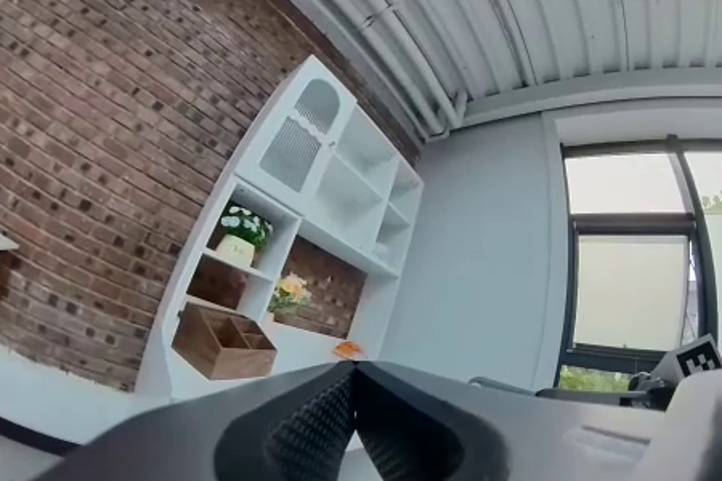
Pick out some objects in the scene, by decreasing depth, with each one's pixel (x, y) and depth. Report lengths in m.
- orange object: [347, 350], 1.240 m
- white shelf cabinet: [312, 162], 0.915 m
- potted plant: [291, 292], 0.889 m
- potted plant: [247, 233], 0.788 m
- wooden box: [227, 358], 0.431 m

